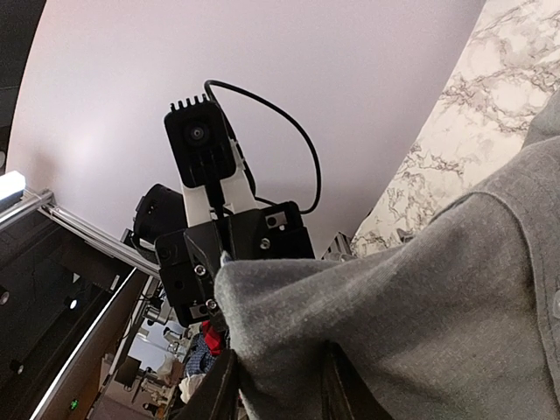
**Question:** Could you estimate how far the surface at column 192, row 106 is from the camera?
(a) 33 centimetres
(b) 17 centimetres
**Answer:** (b) 17 centimetres

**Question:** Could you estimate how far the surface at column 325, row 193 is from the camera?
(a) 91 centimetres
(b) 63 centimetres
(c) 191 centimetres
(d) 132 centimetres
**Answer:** (b) 63 centimetres

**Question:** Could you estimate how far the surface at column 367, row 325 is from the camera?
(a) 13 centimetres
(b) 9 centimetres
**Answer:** (b) 9 centimetres

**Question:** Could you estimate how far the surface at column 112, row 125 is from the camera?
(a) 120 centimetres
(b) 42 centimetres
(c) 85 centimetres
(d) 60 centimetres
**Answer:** (d) 60 centimetres

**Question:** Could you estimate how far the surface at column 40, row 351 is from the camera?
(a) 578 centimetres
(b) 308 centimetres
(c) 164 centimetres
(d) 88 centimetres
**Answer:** (b) 308 centimetres

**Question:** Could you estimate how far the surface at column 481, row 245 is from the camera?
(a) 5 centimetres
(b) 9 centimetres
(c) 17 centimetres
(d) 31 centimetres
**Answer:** (b) 9 centimetres

